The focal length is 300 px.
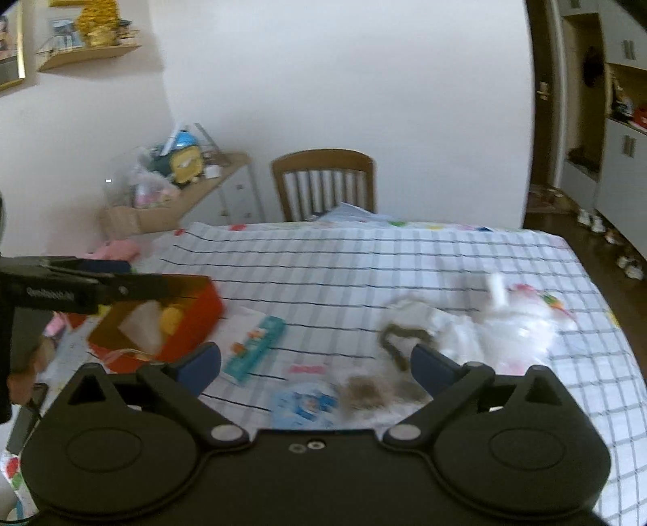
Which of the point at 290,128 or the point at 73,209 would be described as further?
the point at 290,128

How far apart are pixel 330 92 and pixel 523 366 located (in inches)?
45.49

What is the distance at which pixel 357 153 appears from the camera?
1054 mm

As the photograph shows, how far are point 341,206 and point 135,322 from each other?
0.927 meters

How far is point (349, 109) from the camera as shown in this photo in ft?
3.527

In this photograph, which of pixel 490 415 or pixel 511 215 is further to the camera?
pixel 511 215

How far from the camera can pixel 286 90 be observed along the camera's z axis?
1.063 m

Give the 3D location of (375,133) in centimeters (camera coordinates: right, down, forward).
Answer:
(23.7, -58.1, 111.6)

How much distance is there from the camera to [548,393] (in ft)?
0.211

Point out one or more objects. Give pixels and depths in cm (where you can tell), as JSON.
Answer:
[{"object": "yellow rubber toy", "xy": [172, 320]}, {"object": "black-and-white checked cloth", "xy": [364, 267], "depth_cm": 52.2}, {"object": "orange-red metal tin", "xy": [202, 308], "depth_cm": 42.9}, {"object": "blue-and-white packet", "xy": [303, 405], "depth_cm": 31.5}]

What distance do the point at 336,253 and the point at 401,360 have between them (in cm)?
27.3

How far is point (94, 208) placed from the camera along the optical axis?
0.824 meters

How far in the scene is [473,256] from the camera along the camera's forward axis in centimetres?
49.8

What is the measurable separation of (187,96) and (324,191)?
79.8 centimetres

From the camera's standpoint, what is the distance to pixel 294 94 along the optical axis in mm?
1069

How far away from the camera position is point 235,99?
1110mm

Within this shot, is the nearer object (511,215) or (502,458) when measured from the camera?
(502,458)

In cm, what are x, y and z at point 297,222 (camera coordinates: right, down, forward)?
(-4.4, -12.4, 69.4)
